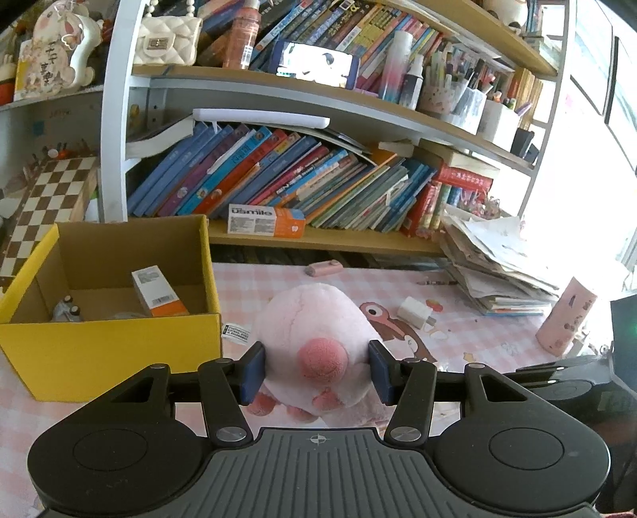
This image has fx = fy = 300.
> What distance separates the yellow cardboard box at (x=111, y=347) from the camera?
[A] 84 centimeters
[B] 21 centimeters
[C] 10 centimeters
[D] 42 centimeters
B
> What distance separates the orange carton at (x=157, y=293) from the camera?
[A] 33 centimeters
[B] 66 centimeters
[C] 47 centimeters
A
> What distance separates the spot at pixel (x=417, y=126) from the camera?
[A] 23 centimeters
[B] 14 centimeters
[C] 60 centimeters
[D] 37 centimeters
C
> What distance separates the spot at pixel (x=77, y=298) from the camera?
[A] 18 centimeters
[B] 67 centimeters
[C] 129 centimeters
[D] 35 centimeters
D
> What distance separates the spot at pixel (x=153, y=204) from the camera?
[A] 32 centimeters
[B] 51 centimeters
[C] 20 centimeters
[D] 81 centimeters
B
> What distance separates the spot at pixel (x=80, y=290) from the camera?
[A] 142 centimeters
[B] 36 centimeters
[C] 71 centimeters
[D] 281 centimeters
B
